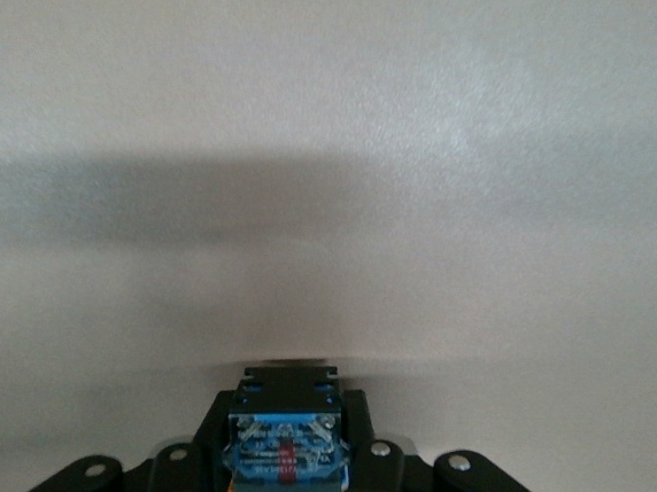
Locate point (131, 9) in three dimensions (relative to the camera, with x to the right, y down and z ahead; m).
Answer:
(-0.060, -0.072, 0.133)

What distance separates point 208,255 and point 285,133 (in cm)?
4.8

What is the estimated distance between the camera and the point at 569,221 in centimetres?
15.0

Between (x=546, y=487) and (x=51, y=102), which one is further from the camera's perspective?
(x=546, y=487)

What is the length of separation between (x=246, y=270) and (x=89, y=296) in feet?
0.181

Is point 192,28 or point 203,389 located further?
point 203,389

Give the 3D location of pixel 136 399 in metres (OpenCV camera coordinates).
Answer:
(-0.069, 0.056, 0.157)

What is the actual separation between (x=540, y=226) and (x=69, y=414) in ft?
0.586

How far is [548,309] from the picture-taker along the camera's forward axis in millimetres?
155

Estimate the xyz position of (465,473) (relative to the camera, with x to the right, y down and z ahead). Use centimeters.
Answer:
(3.2, 5.3, 10.3)

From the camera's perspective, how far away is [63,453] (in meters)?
0.160

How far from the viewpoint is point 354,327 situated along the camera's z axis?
15.4 cm

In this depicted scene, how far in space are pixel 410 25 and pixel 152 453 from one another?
172 mm

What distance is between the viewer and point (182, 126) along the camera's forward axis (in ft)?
0.460

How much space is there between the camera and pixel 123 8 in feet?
0.437

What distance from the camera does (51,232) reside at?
145 mm

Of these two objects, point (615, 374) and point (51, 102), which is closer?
point (51, 102)

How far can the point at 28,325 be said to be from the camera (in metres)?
0.151

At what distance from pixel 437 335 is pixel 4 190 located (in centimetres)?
15.3

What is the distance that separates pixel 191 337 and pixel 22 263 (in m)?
0.062

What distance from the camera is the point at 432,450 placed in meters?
0.164
